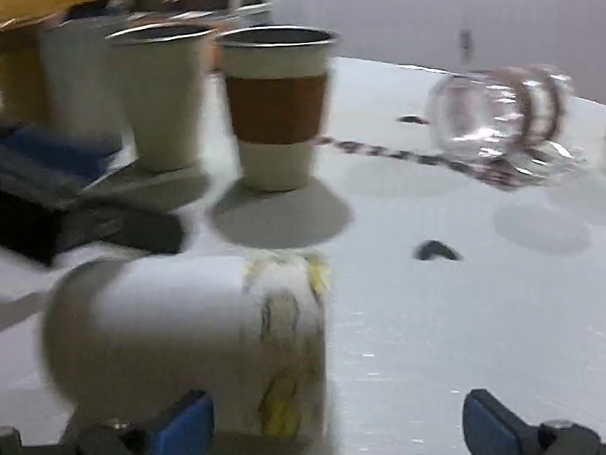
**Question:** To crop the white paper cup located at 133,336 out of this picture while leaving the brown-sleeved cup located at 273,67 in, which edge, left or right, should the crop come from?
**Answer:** left

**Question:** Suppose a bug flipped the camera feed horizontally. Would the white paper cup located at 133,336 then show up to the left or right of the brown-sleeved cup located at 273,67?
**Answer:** right

